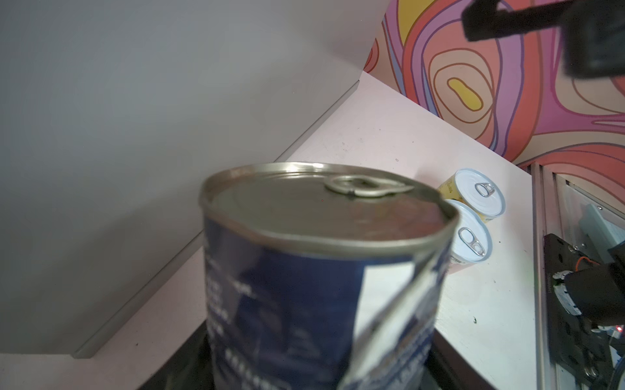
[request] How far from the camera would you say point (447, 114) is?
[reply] 55.1 centimetres.
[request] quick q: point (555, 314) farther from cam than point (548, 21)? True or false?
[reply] True.
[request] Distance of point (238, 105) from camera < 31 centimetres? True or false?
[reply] True.
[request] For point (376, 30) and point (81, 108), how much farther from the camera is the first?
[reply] 29.9 centimetres.
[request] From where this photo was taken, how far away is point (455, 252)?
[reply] 23.5 centimetres.
